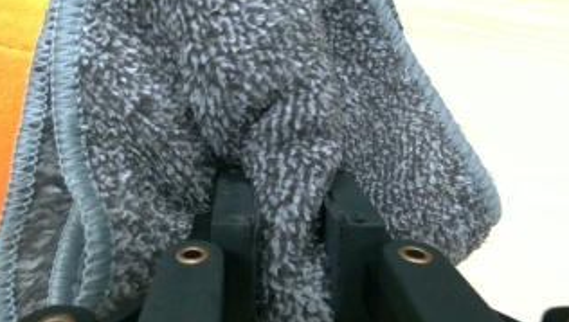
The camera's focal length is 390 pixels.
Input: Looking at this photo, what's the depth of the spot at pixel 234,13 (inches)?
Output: 3.4
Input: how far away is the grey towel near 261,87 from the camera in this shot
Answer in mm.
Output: 86
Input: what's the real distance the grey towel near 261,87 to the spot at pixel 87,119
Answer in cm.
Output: 3.8
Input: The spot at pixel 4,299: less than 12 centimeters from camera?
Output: Yep.
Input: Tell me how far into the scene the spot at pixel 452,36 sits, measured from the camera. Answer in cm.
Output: 24.8
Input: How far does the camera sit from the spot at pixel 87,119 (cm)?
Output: 7.8
